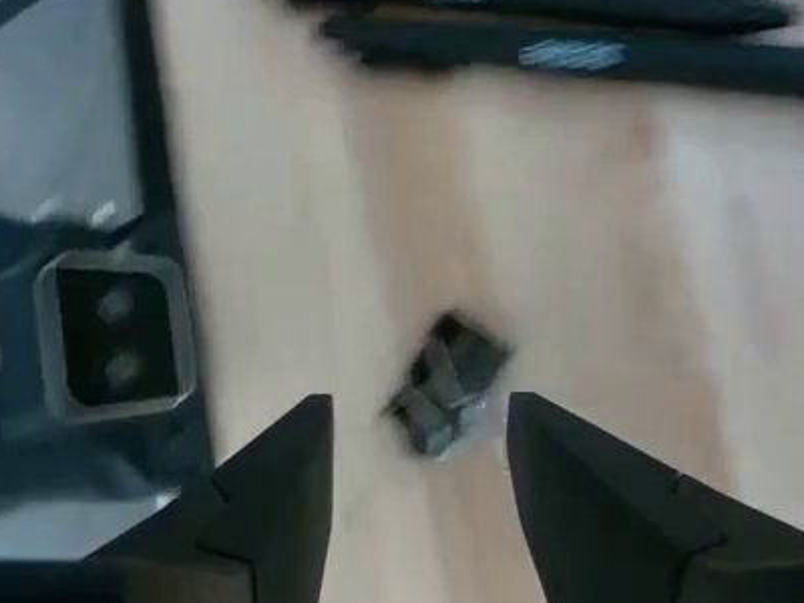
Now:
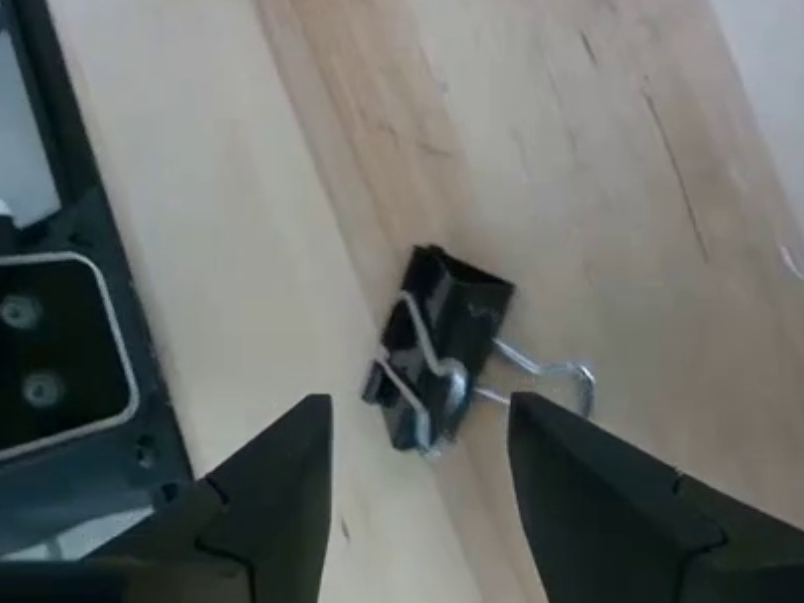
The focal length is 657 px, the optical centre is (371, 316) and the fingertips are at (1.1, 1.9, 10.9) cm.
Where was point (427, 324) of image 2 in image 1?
[454, 365]
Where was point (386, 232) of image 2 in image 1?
[420, 293]
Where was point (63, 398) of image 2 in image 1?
[140, 376]
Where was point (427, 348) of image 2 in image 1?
[443, 384]
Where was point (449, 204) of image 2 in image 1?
[473, 282]
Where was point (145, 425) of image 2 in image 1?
[183, 412]
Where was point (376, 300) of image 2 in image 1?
[407, 342]
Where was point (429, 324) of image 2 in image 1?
[455, 366]
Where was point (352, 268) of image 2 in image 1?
[388, 314]
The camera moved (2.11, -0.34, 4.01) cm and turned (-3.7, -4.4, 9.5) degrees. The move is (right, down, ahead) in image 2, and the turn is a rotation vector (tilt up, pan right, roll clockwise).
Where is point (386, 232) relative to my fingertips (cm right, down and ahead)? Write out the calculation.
Same point in image 1: (420, 293)
Lens distortion: small
Corrected for the turn = (420, 293) rotated by (3.7, 4.4, -9.5) degrees = (463, 238)
Disparity in x = 463 - 386 = 77 px
Pixels from centre = 463 - 371 = 92 px
Depth = (focal length · move right - pixels from centre · move ahead) / disparity = (657 · 2.11 - 92 · 4.01) / 77 = (1386.27 - 368.92) / 77 = 1017.35 / 77 = 13.2 cm
Right of the camera = (x - centre x) · depth / focal length = (386 - 371) · 13.2 / 657 = 0.3 cm
Down from the camera = (y - centre y) · depth / focal length = (232 - 316) · 13.2 / 657 = -1.7 cm
Offset = (right, down, depth) - fingertips = (0.3, -1.7, 13.2) - (1.1, 1.9, 10.9) = (-0.8, -3.6, 2.3) cm
Would the fingertips close on that exact spot? no
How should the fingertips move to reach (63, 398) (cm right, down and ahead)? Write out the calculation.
Same point in image 1: (140, 376)
Lens distortion: small
Corrected for the turn = (140, 376) rotated by (3.7, 4.4, -9.5) degrees = (205, 365)
Disparity in x = 205 - 63 = 142 px
Pixels from centre = 205 - 371 = -166 px
Depth = (focal length · move right - pixels from centre · move ahead) / disparity = (657 · 2.11 - (-166) · 4.01) / 142 = (1386.27 - (-665.66)) / 142 = 2051.93 / 142 = 14.5 cm
Right of the camera = (x - centre x) · depth / focal length = (63 - 371) · 14.5 / 657 = -6.8 cm
Down from the camera = (y - centre y) · depth / focal length = (398 - 316) · 14.5 / 657 = 1.8 cm
Offset = (right, down, depth) - fingertips = (-6.8, 1.8, 14.5) - (1.1, 1.9, 10.9) = (-7.9, -0.1, 3.6) cm
Would the fingertips close on that exact spot? no
